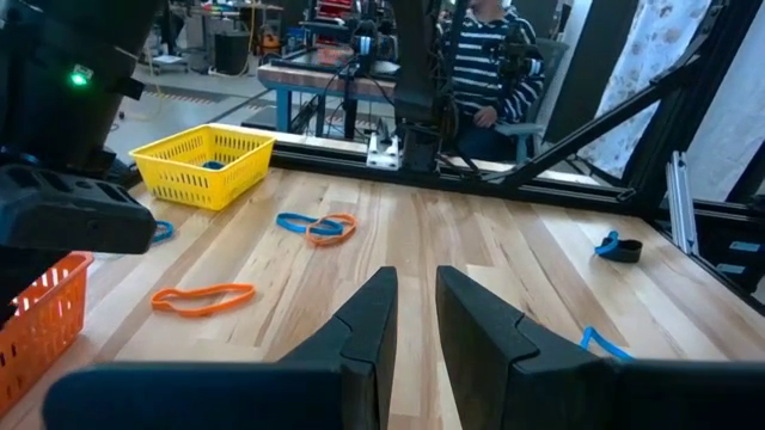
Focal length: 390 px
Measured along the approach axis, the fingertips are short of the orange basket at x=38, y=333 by 91 mm.
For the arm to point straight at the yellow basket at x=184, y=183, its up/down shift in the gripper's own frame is 55 mm down.
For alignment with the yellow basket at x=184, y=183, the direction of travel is left.
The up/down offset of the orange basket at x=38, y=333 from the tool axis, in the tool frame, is 86 mm down.
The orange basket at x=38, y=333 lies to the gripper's left.
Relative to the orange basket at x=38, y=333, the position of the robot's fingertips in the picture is higher.
